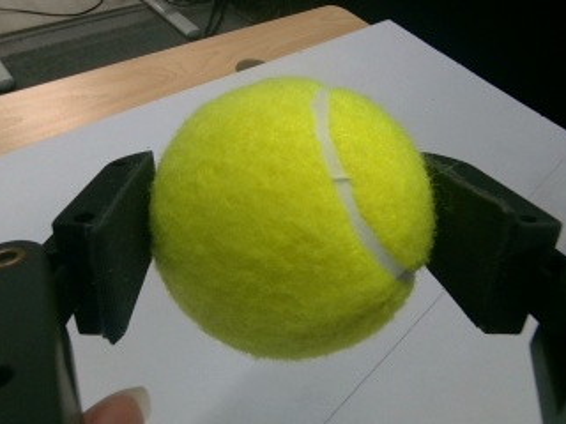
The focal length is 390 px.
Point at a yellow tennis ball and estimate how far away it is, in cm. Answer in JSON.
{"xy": [292, 216], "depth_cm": 6.1}
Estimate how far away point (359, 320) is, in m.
0.07
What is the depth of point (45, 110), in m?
0.37
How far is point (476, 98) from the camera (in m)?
0.49
